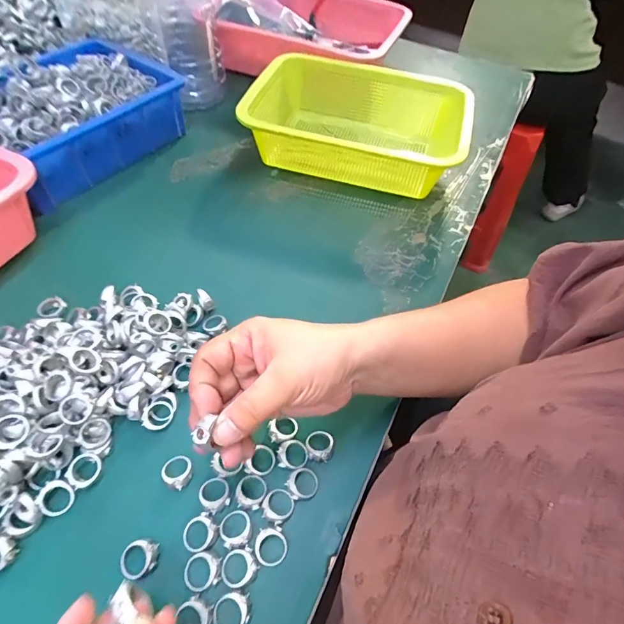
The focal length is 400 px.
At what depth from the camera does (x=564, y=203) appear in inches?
63.97

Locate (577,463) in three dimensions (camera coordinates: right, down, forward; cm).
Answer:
(10.7, 6.1, 16.1)

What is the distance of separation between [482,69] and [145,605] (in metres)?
0.88

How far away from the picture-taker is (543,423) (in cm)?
18.2

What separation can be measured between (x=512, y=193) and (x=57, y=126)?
3.895 ft

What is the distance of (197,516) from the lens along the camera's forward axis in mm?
276

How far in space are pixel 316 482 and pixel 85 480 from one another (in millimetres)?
166

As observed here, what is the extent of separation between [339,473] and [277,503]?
51 mm

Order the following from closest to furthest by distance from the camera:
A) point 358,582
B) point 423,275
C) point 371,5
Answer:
point 358,582 < point 423,275 < point 371,5

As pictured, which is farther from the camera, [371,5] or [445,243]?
[371,5]

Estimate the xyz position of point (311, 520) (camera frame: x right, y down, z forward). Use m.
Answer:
(0.000, 0.146, 0.278)

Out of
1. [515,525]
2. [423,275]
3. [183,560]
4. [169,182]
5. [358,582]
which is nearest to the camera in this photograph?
[515,525]

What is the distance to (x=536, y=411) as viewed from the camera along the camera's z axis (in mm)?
190

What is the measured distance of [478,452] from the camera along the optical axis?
0.639ft

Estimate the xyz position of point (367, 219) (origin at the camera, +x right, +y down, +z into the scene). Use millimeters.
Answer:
(66, -110, 471)

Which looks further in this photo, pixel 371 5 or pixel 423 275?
pixel 371 5

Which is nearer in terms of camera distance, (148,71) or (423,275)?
(423,275)

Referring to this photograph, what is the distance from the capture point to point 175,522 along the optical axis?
27.5 cm

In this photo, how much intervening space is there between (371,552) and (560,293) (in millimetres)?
225

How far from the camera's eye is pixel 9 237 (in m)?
0.38

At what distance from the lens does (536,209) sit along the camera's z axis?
162.1 cm

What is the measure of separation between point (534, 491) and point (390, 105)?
1.797 feet

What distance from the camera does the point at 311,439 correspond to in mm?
310
